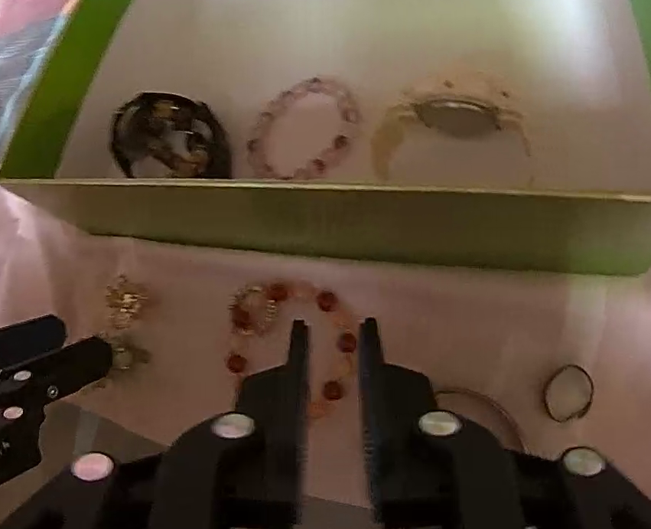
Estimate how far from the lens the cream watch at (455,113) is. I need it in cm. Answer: 16.8 centimetres
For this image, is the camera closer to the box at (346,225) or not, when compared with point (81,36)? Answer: yes
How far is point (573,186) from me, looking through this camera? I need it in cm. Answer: 17.0 centimetres
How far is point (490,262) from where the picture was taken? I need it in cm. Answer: 16.3 centimetres
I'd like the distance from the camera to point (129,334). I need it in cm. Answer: 21.7 centimetres
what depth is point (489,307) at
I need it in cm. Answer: 17.0 centimetres
